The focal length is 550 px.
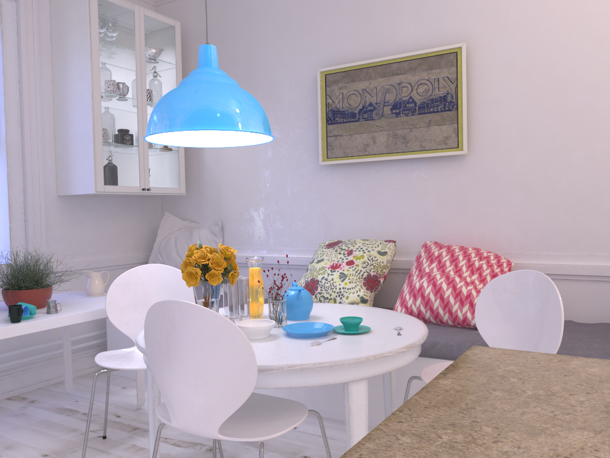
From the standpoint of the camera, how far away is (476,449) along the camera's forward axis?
0.55m

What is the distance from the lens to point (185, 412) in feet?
5.23

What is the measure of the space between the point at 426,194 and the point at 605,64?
1144 millimetres

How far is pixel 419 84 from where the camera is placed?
10.7ft

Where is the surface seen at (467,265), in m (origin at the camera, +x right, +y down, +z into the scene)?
(0.86, 0.19, 2.90)

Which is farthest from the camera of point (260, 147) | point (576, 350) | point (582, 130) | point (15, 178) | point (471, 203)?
point (260, 147)

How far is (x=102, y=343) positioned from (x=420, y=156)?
2616 millimetres

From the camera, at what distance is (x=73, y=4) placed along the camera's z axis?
3.52m

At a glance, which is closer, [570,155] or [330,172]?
[570,155]

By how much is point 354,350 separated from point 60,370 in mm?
2678

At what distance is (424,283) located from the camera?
9.41 ft

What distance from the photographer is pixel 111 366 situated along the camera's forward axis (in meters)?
2.33

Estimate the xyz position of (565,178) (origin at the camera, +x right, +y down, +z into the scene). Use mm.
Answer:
(1392, -271, 2918)

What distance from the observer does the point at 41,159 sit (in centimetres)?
358

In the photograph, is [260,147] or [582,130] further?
[260,147]

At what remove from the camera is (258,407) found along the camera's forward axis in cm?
183

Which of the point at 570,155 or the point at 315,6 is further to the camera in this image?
the point at 315,6

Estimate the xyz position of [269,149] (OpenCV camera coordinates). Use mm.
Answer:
(-256, -572, 3915)

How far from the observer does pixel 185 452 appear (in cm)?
250

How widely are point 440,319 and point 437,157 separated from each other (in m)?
1.02

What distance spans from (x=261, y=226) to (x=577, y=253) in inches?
81.4

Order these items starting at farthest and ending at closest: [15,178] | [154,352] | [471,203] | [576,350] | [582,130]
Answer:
[15,178] → [471,203] → [582,130] → [576,350] → [154,352]

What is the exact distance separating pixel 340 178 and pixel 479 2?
132 centimetres
